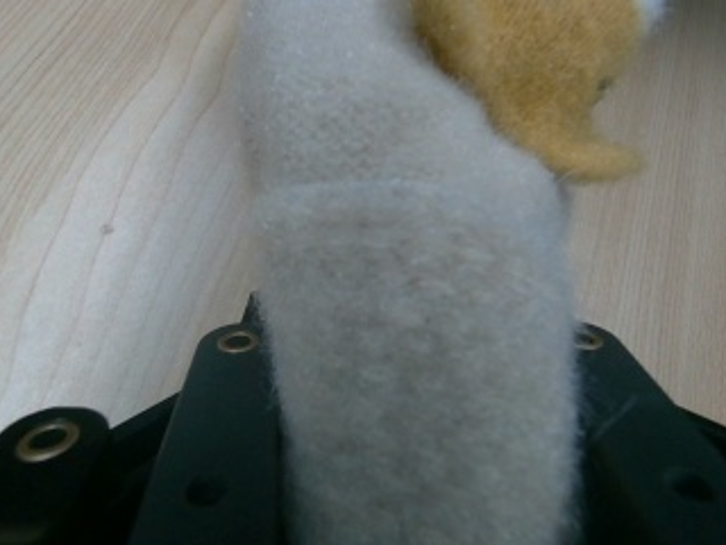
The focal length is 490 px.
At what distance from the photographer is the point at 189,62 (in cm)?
20.1

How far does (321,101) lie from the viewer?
7.3 centimetres

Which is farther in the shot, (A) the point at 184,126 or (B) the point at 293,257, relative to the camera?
(A) the point at 184,126

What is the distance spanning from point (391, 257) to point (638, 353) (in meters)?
0.159

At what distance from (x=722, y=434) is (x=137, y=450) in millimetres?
89

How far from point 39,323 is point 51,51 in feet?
0.376

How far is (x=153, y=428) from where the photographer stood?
0.076 metres

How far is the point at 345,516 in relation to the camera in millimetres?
58

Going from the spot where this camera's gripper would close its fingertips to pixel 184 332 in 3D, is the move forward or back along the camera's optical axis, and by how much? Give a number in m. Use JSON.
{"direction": "forward", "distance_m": 0.048}

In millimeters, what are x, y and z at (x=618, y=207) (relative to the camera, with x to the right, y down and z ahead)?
(105, -27, 206)

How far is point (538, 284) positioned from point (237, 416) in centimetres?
4.5

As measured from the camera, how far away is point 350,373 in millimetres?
60

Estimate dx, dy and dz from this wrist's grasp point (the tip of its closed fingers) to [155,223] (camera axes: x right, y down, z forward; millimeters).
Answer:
(-80, -19, 61)

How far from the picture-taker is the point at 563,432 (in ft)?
0.203

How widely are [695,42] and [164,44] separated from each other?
10.08 inches

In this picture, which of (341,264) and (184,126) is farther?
(184,126)

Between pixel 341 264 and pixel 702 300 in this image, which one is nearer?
pixel 341 264

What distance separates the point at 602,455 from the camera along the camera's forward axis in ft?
0.205

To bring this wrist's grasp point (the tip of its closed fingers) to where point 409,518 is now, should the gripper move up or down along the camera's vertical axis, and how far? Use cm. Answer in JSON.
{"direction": "down", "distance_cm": 2.6}

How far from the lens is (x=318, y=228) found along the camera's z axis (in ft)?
0.217

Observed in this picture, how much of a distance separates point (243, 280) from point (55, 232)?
6.7 cm

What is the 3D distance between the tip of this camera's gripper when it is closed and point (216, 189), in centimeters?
9.8

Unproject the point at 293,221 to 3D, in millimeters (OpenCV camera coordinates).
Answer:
(-10, -7, 68)

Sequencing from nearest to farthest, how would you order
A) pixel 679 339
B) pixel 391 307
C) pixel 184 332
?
1. pixel 391 307
2. pixel 184 332
3. pixel 679 339

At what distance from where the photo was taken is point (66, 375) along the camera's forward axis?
5.88 inches

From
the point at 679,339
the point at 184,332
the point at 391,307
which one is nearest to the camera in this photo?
the point at 391,307

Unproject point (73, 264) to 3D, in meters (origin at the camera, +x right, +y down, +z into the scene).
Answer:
(-0.098, -0.003, 0.162)
